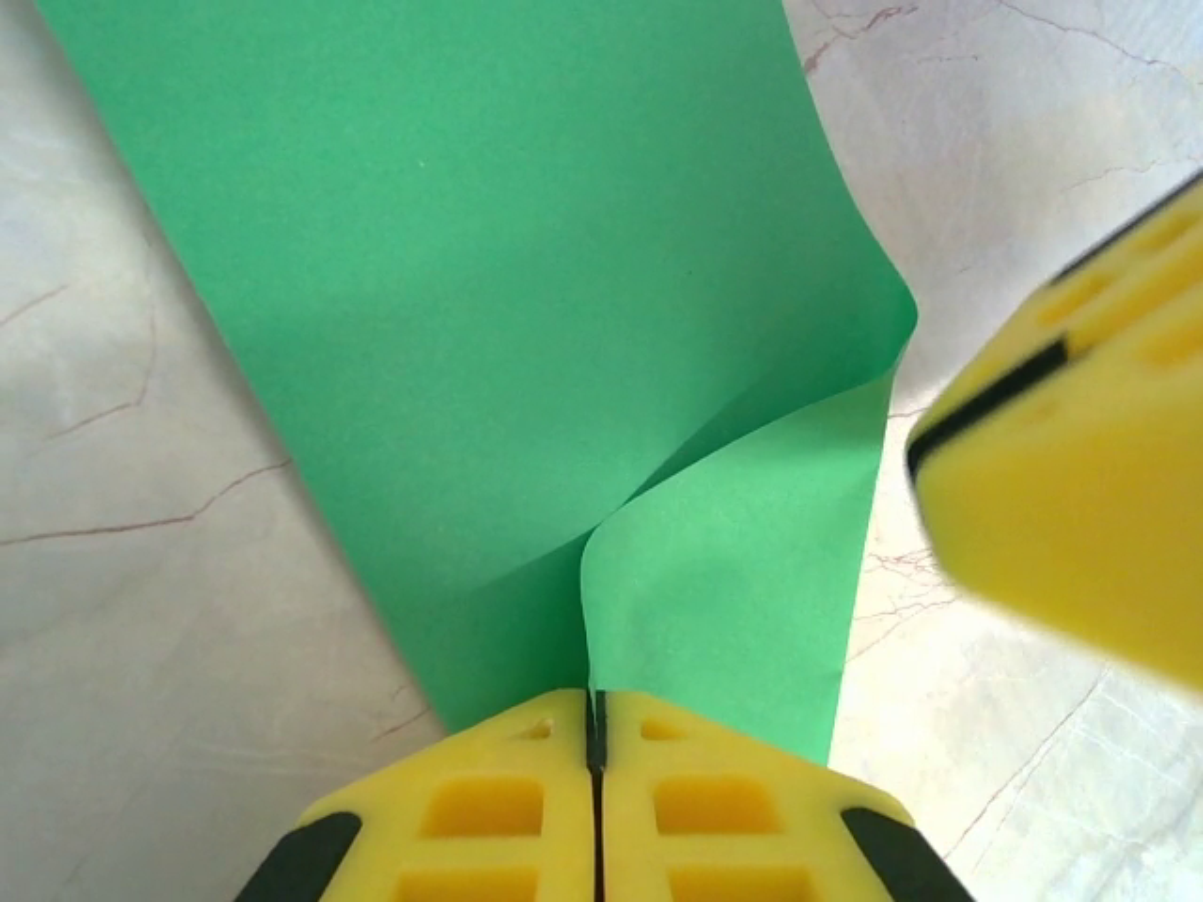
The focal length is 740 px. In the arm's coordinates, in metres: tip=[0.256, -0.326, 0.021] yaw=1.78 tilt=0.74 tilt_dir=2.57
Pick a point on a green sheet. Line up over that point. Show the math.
Green sheet: pixel (519, 254)
Going straight down, the gripper lands at: (579, 723)
Gap right in the picture ≈ -0.010 m
Gap up in the picture ≈ 0.060 m
Picture right, in the arm's axes = (cos(yaw), sin(yaw)) = (cos(1.78), sin(1.78)) = (-0.208, 0.978)
Picture up, in the arm's axes = (-sin(yaw), cos(yaw)) = (-0.978, -0.208)
Move = gap right · picture right + gap up · picture up = -0.010 · (-0.208, 0.978) + 0.060 · (-0.978, -0.208) = (-0.057, -0.022) m
Goal = tip + move = (0.256, -0.326) + (-0.057, -0.022) = (0.199, -0.348) m
Distance to move = √((-0.057)² + (-0.022)²) = 0.061 m
Already lined up (within 0.02 m)? 0.061 ≥ 0.02, so no
